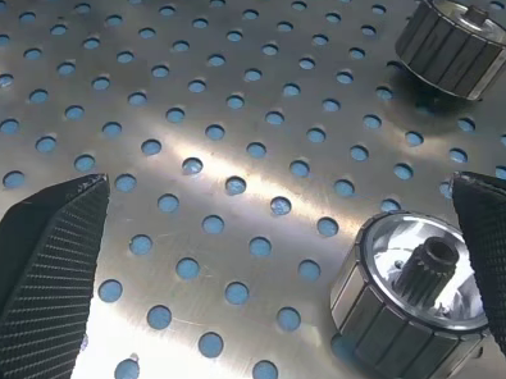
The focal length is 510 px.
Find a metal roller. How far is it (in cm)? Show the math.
Position in the image: (457, 49)
Edge pixels: (410, 19), (500, 73)
Apparent size = √((500 - 410)² + (73 - 19)²) = 105 px
Real size ≈ 3.7 cm
Distance = focal length × real size / apparent size = 510 × 3.7 / 105 = 18.0 cm
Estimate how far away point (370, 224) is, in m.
0.134
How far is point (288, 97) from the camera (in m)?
0.194
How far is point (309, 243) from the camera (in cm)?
15.7
